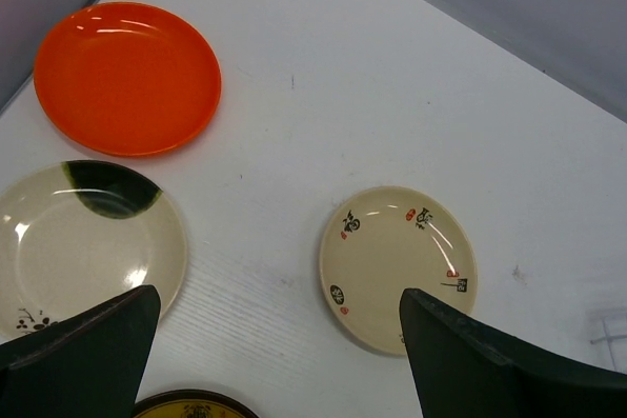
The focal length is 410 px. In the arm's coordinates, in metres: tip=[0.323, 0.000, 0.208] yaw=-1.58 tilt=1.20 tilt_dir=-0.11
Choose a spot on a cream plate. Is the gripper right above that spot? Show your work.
Cream plate: pixel (396, 264)
Spot straight below the gripper: (228, 337)
Error right in the picture ≈ 0.146 m
Error up in the picture ≈ 0.067 m
Picture right, in the arm's axes = (cos(yaw), sin(yaw)) = (cos(-1.58), sin(-1.58)) = (-0.009, -1.000)
Picture up, in the arm's axes = (-sin(yaw), cos(yaw)) = (1.000, -0.009)
Move = error right × picture right + error up × picture up = 0.146 × (-0.009, -1.000) + 0.067 × (1.000, -0.009) = (0.066, -0.147) m
Goal = tip + move = (0.323, 0.000) + (0.066, -0.147) = (0.389, -0.147) m
Distance to move = √(0.066² + (-0.147)²) = 0.161 m
Lined up (within 0.02 m)? 0.161 ≥ 0.02, so no
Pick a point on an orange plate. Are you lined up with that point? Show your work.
Orange plate: pixel (126, 77)
Spot straight below the gripper: (228, 337)
Error right in the picture ≈ -0.103 m
Error up in the picture ≈ 0.220 m
Picture right, in the arm's axes = (cos(yaw), sin(yaw)) = (cos(-1.58), sin(-1.58)) = (-0.009, -1.000)
Picture up, in the arm's axes = (-sin(yaw), cos(yaw)) = (1.000, -0.009)
Move = error right × picture right + error up × picture up = -0.103 × (-0.009, -1.000) + 0.220 × (1.000, -0.009) = (0.221, 0.101) m
Goal = tip + move = (0.323, 0.000) + (0.221, 0.101) = (0.544, 0.101) m
Distance to move = √(0.221² + 0.101²) = 0.243 m
Lined up (within 0.02 m)? 0.243 ≥ 0.02, so no
